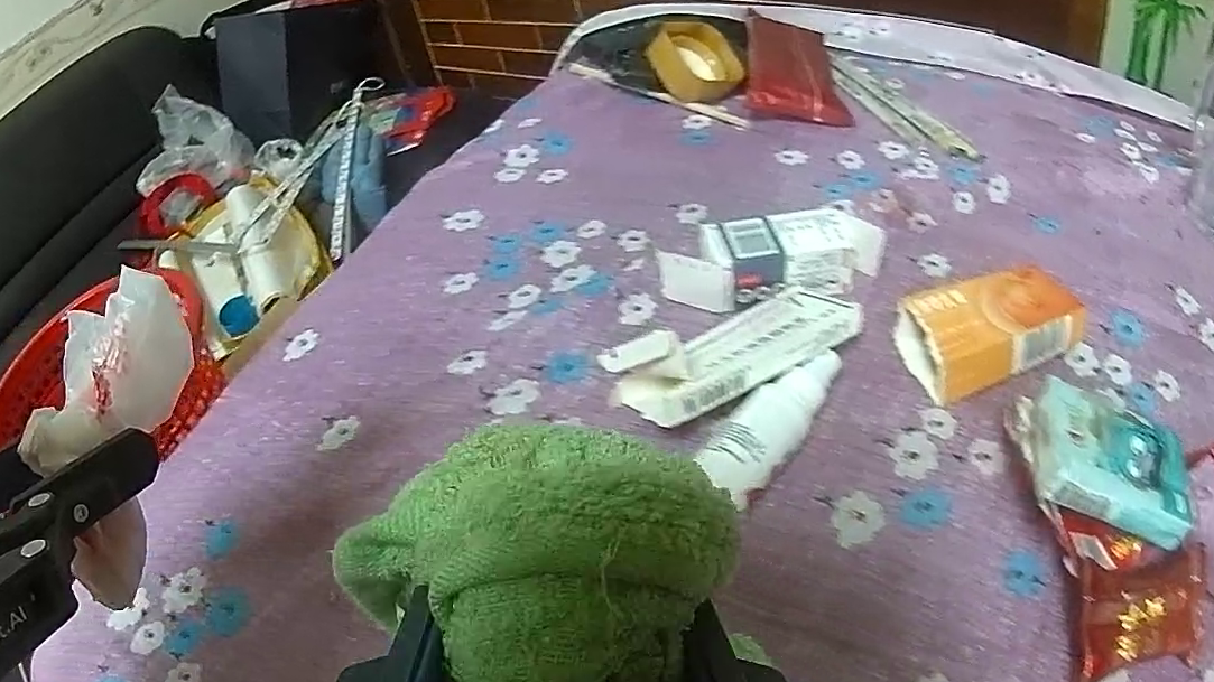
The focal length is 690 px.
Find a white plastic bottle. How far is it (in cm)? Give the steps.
Pixel: (769, 423)
Opposite edges: (749, 397), (800, 444)
Apparent size = √((800 − 749)² + (444 − 397)²) = 69 px
Actual size ≈ 2.9 cm
Distance = focal length × actual size / apparent size = 690 × 2.9 / 69 = 29.0 cm
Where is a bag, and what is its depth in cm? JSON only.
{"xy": [289, 64], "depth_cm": 104.6}
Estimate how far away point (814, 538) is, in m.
0.265
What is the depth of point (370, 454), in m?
0.337
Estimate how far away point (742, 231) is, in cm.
34.3
